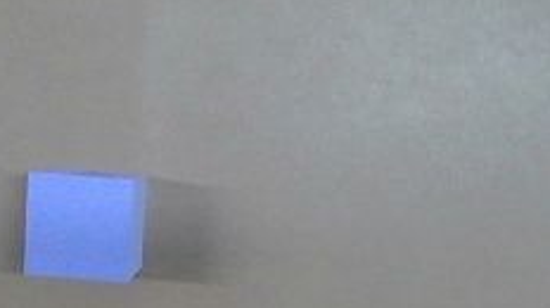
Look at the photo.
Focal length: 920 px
If I'm looking through this camera, how far away is the blue block at x=81, y=214?
A) 52.6 centimeters
B) 26.8 centimeters
A
How far should the jaws open to grab the blue block at x=81, y=214?
A) 3.8 centimeters
B) 6.6 centimeters
C) 11.5 centimeters
B
